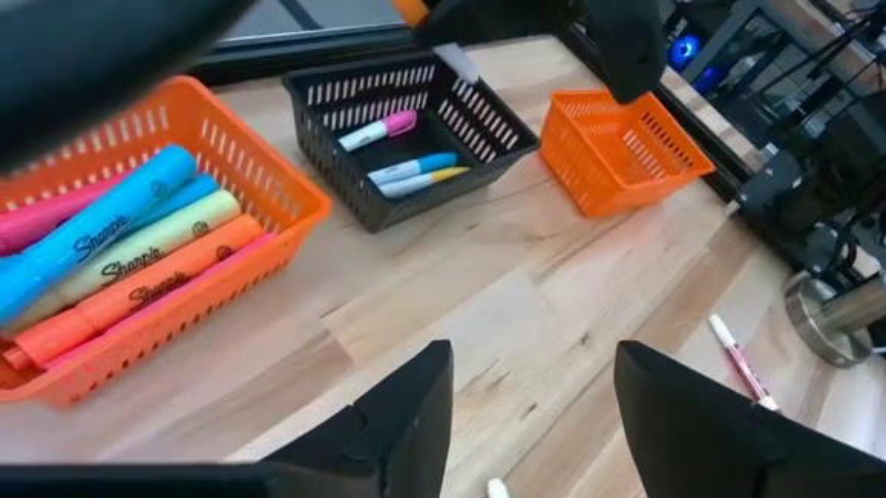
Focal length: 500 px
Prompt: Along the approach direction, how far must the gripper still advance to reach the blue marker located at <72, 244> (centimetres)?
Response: approximately 11.1 centimetres

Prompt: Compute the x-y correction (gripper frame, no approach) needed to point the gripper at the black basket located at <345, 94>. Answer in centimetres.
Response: 11.4 centimetres left, then 6.0 centimetres up

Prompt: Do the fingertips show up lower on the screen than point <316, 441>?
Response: no

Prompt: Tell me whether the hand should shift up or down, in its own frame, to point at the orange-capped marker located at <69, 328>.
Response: down

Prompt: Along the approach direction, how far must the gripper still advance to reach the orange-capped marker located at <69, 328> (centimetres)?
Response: approximately 9.5 centimetres

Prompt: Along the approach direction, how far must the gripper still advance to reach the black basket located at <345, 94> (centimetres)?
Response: approximately 27.1 centimetres

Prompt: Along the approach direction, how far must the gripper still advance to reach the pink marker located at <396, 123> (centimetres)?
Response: approximately 30.5 centimetres

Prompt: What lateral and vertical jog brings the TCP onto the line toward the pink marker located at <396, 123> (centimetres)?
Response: 8.7 centimetres left, then 3.9 centimetres up

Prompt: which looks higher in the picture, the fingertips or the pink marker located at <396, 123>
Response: the pink marker located at <396, 123>

